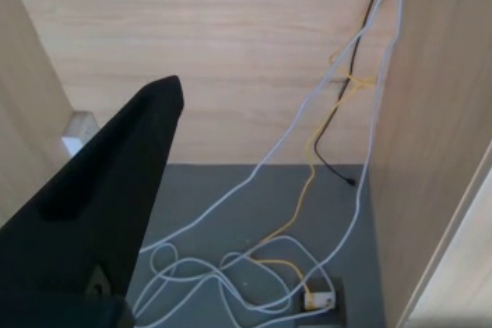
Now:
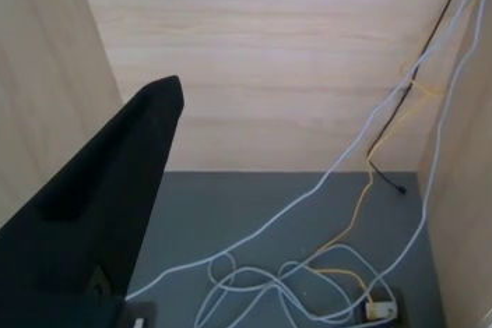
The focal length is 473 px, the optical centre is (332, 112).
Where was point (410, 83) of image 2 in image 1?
[347, 74]
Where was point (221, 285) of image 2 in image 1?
[161, 275]
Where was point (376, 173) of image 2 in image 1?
[323, 166]
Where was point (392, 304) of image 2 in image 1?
[330, 295]
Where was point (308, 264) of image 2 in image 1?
[250, 255]
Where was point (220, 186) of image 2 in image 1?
[169, 178]
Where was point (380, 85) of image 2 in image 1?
[319, 77]
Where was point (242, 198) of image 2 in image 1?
[190, 190]
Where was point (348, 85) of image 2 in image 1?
[287, 77]
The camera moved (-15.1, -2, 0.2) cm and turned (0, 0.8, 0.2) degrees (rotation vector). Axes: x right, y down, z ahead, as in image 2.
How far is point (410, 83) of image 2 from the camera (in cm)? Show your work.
Match in image 1: (347, 74)
Lens distortion: small
Corrected for the turn = (347, 74) rotated by (0, -0.8, -0.2) degrees = (340, 74)
Disparity in x = 340 - 410 = -70 px
Pixels from centre = 340 - 332 = 8 px
Depth = (focal length · move right - pixels from centre · move ahead) / disparity = (473 · (-15.1) - 8 · 0.2) / (-70) = (-7142.3 - 1.6) / (-70) = -7143.9 / (-70) = 102.1 cm
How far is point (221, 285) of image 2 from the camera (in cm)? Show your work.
Match in image 1: (161, 275)
Lens distortion: small
Corrected for the turn = (161, 275) rotated by (0, -0.8, -0.2) degrees = (154, 276)
Disparity in x = 154 - 221 = -67 px
Pixels from centre = 154 - 332 = -178 px
Depth = (focal length · move right - pixels from centre · move ahead) / disparity = (473 · (-15.1) - (-178) · 0.2) / (-67) = (-7142.3 - (-35.6)) / (-67) = -7106.7 / (-67) = 106.1 cm
